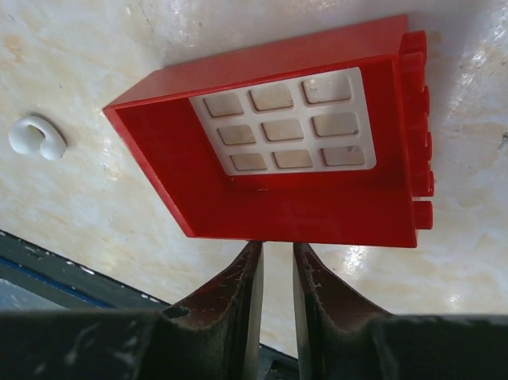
Side to side, the width of the red square basket near (x=300, y=212) is about 6.9 centimeters.
